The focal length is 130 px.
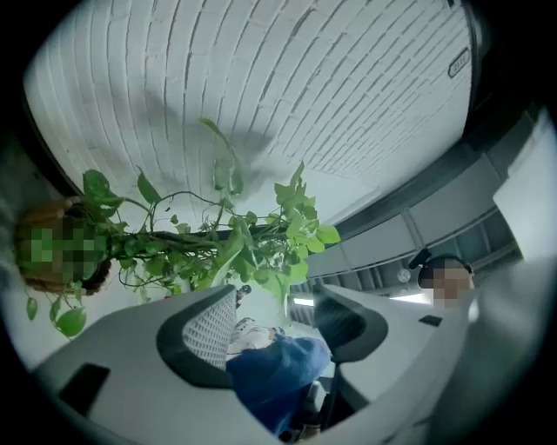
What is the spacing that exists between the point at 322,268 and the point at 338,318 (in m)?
3.280

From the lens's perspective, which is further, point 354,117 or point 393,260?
point 393,260

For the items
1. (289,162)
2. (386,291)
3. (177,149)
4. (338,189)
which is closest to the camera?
(177,149)

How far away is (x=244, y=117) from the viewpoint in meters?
0.436

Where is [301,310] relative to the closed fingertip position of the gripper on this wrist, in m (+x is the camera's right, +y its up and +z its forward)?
(0.839, -3.100, 4.019)

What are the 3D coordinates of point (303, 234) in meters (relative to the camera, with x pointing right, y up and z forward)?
(0.174, -0.080, 0.884)

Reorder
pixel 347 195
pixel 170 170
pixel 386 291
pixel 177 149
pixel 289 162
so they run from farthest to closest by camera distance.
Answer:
pixel 386 291 > pixel 347 195 > pixel 289 162 > pixel 170 170 > pixel 177 149

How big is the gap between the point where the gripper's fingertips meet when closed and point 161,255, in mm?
577

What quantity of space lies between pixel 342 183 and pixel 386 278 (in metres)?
2.207

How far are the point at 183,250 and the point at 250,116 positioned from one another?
61.7 centimetres

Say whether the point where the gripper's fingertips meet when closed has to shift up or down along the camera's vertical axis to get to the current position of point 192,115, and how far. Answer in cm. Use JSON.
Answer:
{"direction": "up", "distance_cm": 45.3}

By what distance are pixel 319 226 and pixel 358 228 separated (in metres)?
2.172

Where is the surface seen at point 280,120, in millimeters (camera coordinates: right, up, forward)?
(13, 443, 484)

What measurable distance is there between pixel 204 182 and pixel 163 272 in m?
0.514

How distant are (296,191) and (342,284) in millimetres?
3239

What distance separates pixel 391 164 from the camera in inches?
39.17

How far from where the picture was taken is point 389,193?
178.0cm

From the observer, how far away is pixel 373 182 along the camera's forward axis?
1.262 meters

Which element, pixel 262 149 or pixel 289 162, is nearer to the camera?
pixel 262 149

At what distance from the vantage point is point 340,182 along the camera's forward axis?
110.7cm

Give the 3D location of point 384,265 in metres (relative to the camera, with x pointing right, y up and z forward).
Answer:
(2.013, -0.817, 2.023)

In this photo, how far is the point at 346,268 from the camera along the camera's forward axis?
2387 millimetres

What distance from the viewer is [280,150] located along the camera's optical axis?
0.644m

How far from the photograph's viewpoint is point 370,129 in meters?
0.599

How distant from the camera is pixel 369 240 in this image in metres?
1.988

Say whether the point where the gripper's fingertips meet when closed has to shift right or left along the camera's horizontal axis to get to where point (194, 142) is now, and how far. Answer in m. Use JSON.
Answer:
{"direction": "left", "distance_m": 0.363}

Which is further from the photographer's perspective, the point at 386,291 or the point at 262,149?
the point at 386,291
